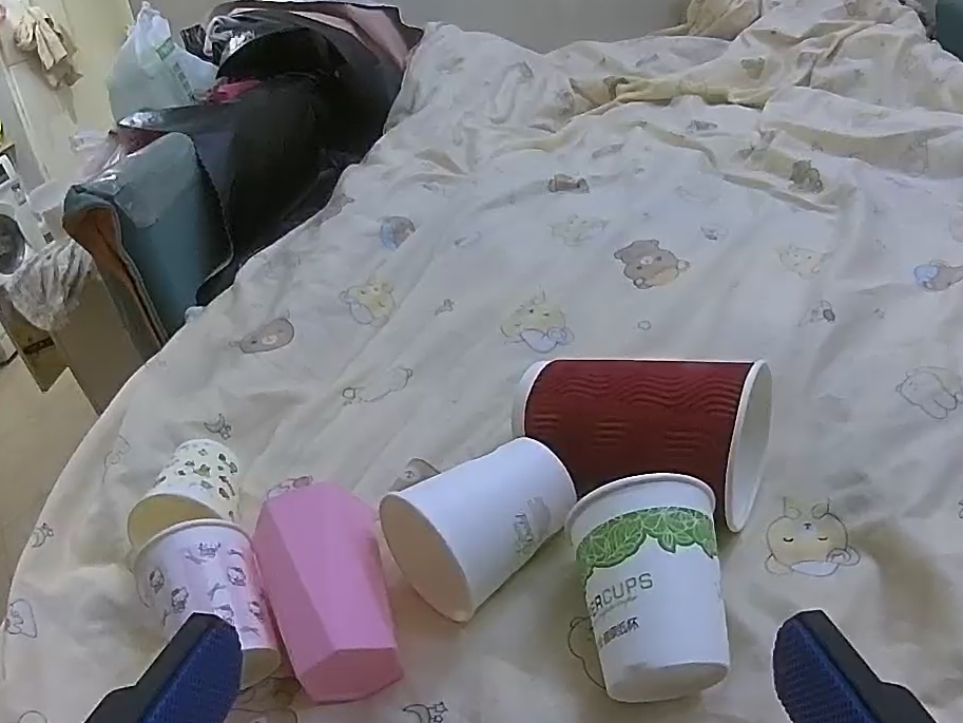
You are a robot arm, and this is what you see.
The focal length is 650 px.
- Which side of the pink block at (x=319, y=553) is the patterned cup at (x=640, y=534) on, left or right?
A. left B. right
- B. right
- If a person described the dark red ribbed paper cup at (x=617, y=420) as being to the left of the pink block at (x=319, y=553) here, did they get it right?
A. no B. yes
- A. no
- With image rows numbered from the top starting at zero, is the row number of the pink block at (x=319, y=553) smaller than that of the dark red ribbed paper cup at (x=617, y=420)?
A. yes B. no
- B. no
